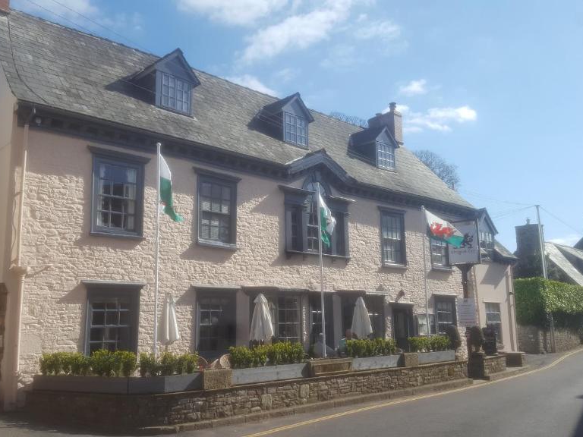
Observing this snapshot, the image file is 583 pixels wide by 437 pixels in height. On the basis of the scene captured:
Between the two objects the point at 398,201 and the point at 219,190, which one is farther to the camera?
the point at 398,201

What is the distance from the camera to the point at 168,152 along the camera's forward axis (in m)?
16.4

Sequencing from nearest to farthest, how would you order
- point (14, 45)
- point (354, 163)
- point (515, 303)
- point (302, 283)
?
point (14, 45) < point (302, 283) < point (354, 163) < point (515, 303)

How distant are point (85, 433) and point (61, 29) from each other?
12143 mm

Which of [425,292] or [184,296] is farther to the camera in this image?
[425,292]

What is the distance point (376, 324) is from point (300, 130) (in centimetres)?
758

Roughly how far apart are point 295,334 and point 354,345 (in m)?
3.06

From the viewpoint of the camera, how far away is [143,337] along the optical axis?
49.7ft

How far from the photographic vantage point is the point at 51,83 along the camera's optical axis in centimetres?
1514

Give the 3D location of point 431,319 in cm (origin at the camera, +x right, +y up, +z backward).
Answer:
(561, -403, -2413)

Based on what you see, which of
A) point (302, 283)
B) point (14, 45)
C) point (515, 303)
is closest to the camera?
point (14, 45)

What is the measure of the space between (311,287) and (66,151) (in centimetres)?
904

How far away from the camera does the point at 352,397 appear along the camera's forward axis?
15.1 metres

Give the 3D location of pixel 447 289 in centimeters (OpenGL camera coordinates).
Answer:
(651, -296, -2514)

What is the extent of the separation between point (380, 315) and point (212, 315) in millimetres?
7599

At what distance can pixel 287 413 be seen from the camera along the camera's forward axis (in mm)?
13203

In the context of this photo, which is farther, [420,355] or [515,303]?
[515,303]

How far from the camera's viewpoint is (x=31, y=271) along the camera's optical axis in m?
13.4

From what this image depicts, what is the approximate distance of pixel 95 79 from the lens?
16642 millimetres

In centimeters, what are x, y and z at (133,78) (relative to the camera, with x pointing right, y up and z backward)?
(-468, 414, -1770)

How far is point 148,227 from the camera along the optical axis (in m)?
15.8

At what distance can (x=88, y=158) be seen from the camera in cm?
1488

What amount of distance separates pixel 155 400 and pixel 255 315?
5.57 meters
